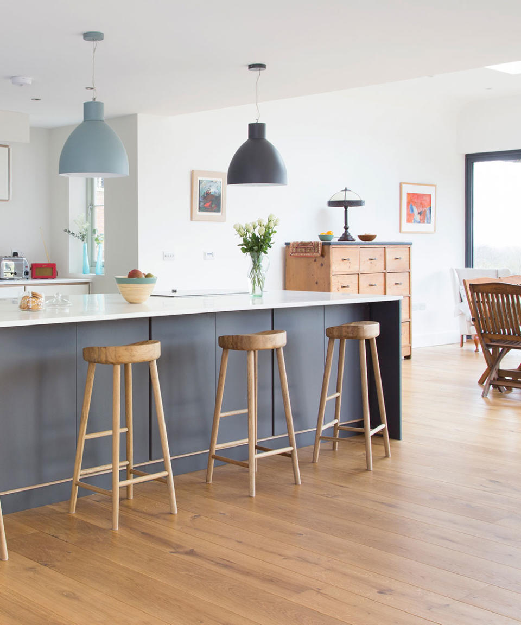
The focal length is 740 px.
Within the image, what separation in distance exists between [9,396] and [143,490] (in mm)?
830

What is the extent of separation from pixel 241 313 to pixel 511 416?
236 centimetres

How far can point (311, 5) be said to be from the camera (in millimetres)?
3492

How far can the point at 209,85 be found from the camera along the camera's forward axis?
17.1ft

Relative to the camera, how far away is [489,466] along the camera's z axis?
4.06m

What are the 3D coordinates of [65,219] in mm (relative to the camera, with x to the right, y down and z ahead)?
(-1941, -926, 7391)

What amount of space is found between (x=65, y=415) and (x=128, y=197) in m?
3.30

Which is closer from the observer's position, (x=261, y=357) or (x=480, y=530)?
(x=480, y=530)

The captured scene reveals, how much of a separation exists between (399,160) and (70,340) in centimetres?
617

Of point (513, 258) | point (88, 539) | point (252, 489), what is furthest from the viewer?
point (513, 258)

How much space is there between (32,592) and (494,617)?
1510 mm

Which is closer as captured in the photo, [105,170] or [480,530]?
[480,530]

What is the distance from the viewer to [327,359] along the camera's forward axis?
4082 mm

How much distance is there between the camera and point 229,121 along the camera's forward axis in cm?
695

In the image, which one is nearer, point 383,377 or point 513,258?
point 383,377

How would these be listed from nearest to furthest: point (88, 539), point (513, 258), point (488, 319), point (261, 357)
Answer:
point (88, 539), point (261, 357), point (488, 319), point (513, 258)

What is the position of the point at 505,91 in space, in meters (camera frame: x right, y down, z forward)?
(2.88, -2.60, 8.73)

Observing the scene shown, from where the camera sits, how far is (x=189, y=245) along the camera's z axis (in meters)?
6.68

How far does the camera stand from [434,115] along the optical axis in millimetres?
9180

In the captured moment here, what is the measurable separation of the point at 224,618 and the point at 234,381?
1900mm

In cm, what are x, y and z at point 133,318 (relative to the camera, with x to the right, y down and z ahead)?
(-64, 3, 373)

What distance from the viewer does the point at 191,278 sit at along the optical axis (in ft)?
22.1

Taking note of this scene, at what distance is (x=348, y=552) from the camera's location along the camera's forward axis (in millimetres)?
2842
